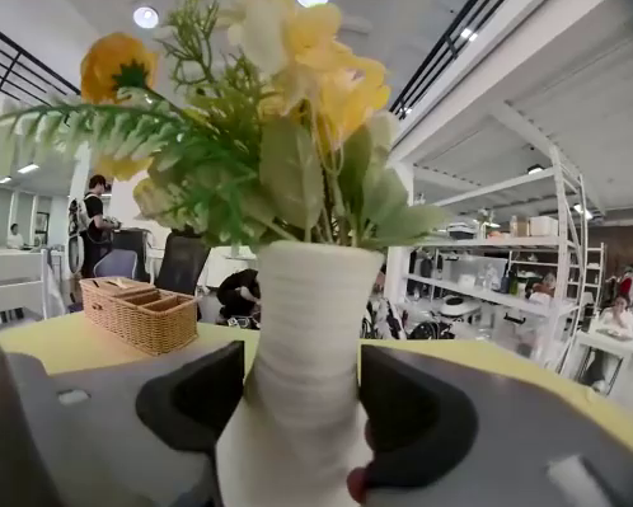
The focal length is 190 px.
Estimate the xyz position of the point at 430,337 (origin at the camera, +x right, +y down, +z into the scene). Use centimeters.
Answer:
(93.1, 67.5, 139.7)

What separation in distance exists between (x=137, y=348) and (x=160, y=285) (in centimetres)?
123.3

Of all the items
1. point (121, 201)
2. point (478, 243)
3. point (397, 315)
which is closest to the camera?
point (478, 243)

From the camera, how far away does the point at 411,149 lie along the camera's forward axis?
223.8cm

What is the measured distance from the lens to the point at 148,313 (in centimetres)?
26.5

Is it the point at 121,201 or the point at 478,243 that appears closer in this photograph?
the point at 478,243

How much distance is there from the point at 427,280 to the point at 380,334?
0.966 m

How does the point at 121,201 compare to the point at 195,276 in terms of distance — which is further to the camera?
the point at 121,201

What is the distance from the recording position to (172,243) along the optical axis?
4.143ft

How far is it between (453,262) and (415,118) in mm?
1729

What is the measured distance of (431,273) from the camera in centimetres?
208.0

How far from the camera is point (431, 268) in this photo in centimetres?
209.2

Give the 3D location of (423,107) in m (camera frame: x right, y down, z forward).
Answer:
(1.246, -1.638, 1.748)

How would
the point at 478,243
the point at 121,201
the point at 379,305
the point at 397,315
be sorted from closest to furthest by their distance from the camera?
the point at 478,243, the point at 397,315, the point at 379,305, the point at 121,201

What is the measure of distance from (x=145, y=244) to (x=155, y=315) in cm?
368.9

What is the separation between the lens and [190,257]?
1.190m

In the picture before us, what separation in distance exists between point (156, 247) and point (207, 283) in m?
1.258

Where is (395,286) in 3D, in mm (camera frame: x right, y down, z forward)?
(1109, 457, 2598)

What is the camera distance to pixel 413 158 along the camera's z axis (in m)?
2.412

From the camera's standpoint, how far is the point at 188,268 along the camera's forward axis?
116.9cm

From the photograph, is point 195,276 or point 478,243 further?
point 478,243

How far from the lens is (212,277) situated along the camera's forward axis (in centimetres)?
319.7

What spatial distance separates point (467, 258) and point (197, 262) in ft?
7.581
